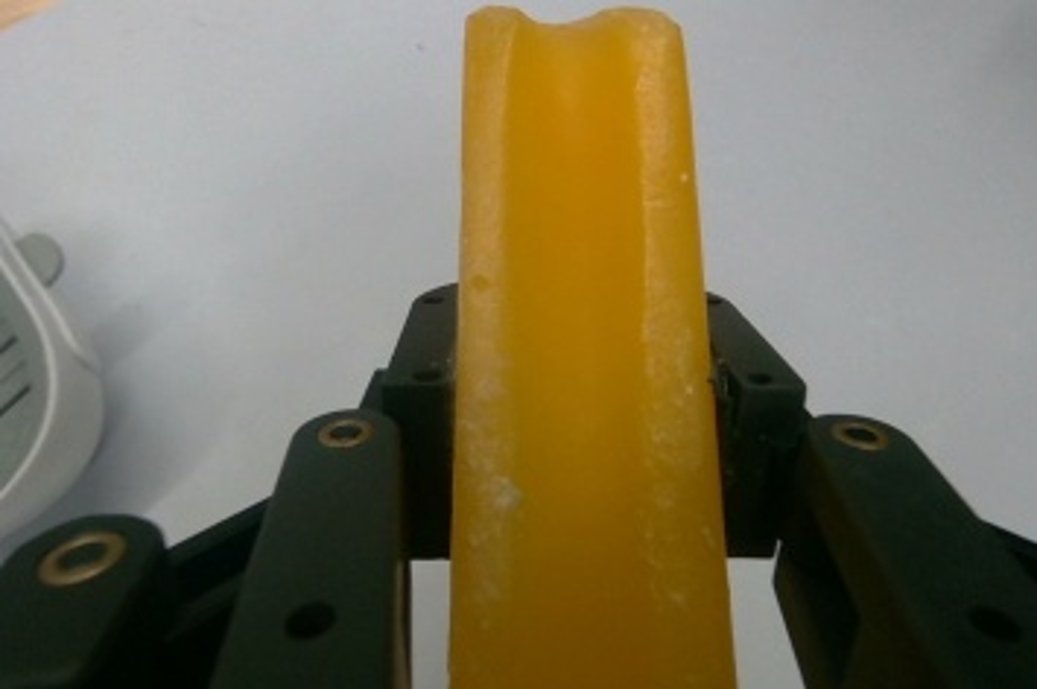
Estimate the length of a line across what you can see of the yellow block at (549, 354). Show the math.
True size ≈ 3.2 cm
Edge pixels: (457, 354), (708, 354)
Apparent size = 708 - 457 = 251 px
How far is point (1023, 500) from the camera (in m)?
0.232
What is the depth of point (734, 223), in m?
0.266
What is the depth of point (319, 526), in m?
0.062
